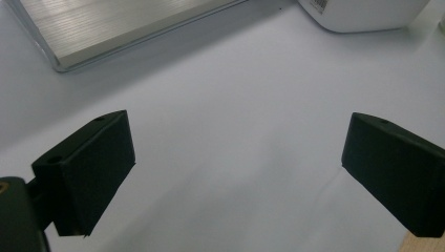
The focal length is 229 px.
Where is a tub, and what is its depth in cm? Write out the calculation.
Location: (367, 12)
Endpoints: (311, 16), (417, 16)
Apparent size = 417 - 311 = 106 px
Real size ~ 10.8 cm
Distance = focal length * real size / apparent size = 229 * 10.8 / 106 = 23.3 cm
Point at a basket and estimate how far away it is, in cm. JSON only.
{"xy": [130, 20], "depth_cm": 20.9}
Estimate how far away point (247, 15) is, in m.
0.256
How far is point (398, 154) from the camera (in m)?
0.071
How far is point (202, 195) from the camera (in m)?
0.129
